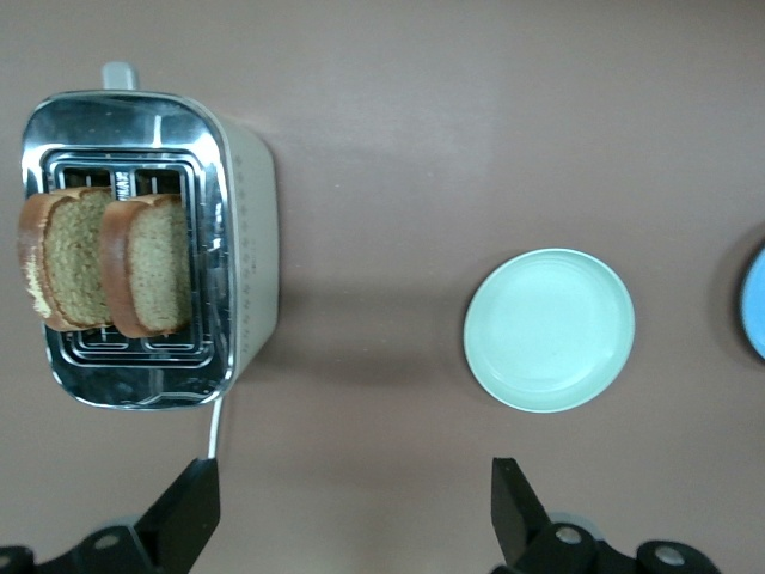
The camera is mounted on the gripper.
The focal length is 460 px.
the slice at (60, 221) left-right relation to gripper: Left
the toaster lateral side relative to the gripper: Left
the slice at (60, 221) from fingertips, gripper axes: Left by 216 mm; up by 97 mm; forward by 162 mm
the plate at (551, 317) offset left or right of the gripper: Right by 206 mm
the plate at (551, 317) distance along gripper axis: 389 mm
